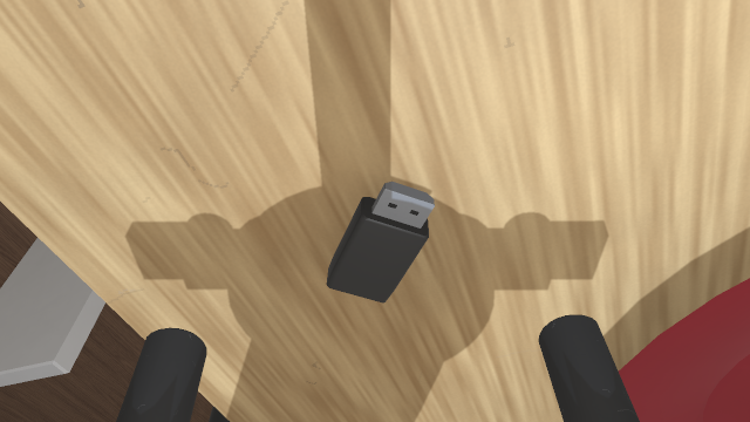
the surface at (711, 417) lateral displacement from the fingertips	right 5 inches
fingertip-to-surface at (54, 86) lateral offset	left 3 inches
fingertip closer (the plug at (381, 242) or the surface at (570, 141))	the plug at (381, 242)
